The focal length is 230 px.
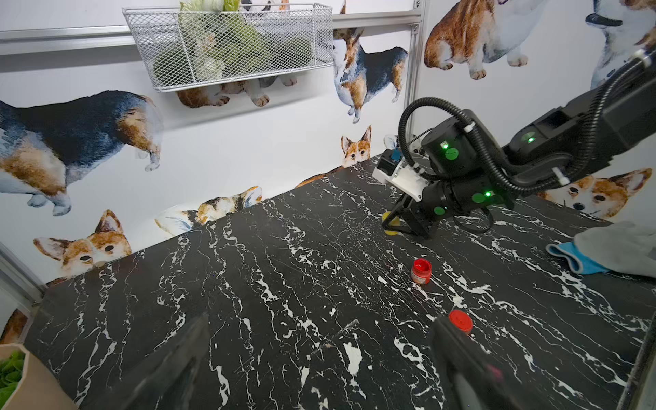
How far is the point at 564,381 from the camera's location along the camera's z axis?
0.967ft

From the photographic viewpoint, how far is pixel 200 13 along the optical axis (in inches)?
15.43

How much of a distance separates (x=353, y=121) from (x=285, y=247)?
51.1cm

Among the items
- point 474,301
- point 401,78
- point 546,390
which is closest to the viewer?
point 546,390

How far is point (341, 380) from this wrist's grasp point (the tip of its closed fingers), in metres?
0.287

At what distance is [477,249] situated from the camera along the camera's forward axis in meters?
0.478

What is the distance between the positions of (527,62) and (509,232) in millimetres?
427

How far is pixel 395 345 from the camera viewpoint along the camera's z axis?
13.55 inches

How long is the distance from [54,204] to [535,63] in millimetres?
1154

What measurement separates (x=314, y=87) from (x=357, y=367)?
0.662m

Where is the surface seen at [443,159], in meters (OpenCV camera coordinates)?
(0.157, -0.049, 0.294)

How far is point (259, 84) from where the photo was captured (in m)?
0.617

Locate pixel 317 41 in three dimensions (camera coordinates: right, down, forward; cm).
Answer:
(-0.8, -35.5, 54.9)

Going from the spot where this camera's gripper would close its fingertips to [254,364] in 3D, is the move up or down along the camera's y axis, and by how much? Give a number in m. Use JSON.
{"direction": "down", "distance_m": 0.177}

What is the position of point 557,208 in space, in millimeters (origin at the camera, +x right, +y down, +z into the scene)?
(580, 19, 562)

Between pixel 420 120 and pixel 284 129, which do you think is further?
pixel 420 120

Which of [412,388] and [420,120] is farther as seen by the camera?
[420,120]

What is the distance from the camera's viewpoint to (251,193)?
2.347 ft

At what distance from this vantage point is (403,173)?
1.233ft

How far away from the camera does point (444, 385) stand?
0.301m

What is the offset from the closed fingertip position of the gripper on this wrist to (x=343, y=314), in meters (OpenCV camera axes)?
(0.037, 0.132, 0.293)

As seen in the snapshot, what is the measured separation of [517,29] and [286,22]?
59.2 cm

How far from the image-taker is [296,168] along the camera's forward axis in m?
0.766

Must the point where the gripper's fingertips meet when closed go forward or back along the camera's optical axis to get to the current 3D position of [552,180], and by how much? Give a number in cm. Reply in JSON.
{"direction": "forward", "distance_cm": 15.2}

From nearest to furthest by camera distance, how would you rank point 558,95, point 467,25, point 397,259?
point 397,259 < point 558,95 < point 467,25

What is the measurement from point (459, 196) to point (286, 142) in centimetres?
52.3
